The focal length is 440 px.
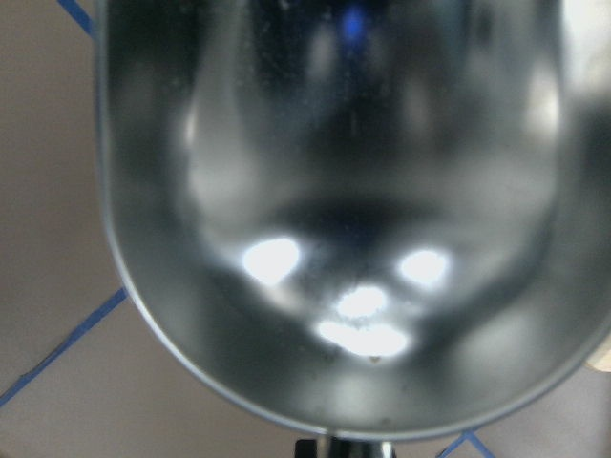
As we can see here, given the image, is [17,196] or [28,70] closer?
[28,70]

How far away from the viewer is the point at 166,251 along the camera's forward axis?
16.8 cm

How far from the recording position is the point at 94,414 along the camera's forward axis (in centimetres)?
41.3

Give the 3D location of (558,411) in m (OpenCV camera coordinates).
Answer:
(0.312, 0.229, 0.546)

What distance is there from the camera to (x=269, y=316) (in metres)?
0.17

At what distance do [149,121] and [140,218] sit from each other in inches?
1.53

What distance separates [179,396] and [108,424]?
0.07 metres

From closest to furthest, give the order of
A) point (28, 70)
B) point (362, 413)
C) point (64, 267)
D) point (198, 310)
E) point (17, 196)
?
point (362, 413) < point (198, 310) < point (28, 70) < point (17, 196) < point (64, 267)

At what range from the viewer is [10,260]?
0.36m

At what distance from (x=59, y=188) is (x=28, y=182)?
2.3cm

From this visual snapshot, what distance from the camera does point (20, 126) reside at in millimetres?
336

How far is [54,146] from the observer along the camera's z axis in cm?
34.5

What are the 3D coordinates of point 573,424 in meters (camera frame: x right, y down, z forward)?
(0.339, 0.251, 0.559)

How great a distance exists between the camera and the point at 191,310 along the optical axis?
0.16 metres

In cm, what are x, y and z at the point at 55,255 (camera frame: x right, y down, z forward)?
(-20.9, 2.3, 36.7)

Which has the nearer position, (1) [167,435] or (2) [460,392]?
(2) [460,392]

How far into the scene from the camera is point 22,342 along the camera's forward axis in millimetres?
381

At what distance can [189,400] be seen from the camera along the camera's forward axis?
431 millimetres

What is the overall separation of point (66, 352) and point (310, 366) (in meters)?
0.33

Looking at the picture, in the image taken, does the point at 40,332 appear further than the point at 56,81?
Yes

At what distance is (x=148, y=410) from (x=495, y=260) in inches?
14.85

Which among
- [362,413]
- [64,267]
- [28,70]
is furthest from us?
[64,267]

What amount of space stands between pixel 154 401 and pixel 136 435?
0.136 feet
